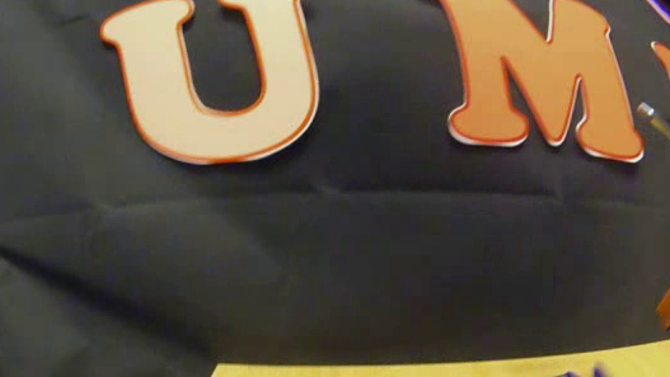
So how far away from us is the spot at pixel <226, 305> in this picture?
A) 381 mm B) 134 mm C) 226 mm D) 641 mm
D
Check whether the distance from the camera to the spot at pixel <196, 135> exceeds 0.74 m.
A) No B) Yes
A
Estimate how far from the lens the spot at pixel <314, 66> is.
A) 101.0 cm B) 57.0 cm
B
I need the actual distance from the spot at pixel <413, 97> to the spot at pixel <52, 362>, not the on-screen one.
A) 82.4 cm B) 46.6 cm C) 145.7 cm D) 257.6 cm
A
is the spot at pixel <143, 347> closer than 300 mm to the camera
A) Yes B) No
B
